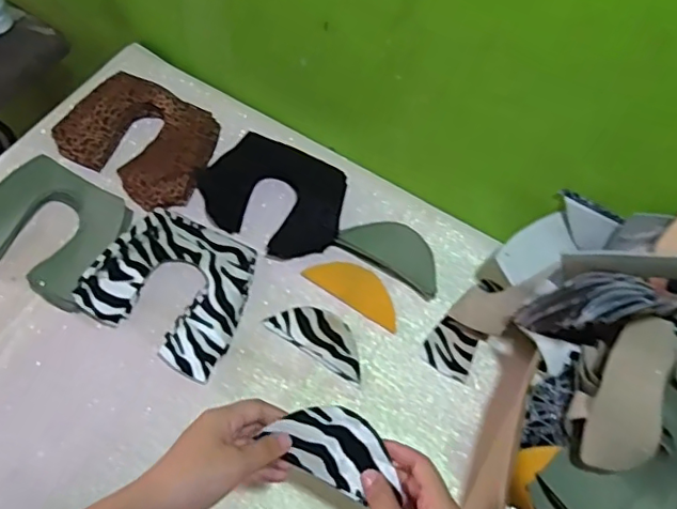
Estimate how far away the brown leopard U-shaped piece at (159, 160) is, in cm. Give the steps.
Edges: (61, 119), (192, 192)
True span ≈ 17.6 cm
Span in the image = √((192 − 61)² + (192 − 119)²) = 150 px
Focal length ≈ 610 px
Distance from the camera = focal length × true span / span in the image = 610 × 17.6 / 150 = 71.6 cm
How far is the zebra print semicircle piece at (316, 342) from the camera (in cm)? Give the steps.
Edges: (266, 318), (360, 381)
True span ≈ 11.6 cm
Span in the image = √((360 − 266)² + (381 − 318)²) = 113 px
Distance from the camera = focal length × true span / span in the image = 610 × 11.6 / 113 = 62.6 cm
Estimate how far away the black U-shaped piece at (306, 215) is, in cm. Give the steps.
Edges: (204, 170), (337, 236)
True span ≈ 16.8 cm
Span in the image = √((337 − 204)² + (236 − 170)²) = 148 px
Distance from the camera = focal length × true span / span in the image = 610 × 16.8 / 148 = 69.2 cm
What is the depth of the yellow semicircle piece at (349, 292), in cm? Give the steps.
Edges: (303, 270), (396, 332)
True span ≈ 11.9 cm
Span in the image = √((396 − 303)² + (332 − 270)²) = 112 px
Distance from the camera = focal length × true span / span in the image = 610 × 11.9 / 112 = 64.8 cm
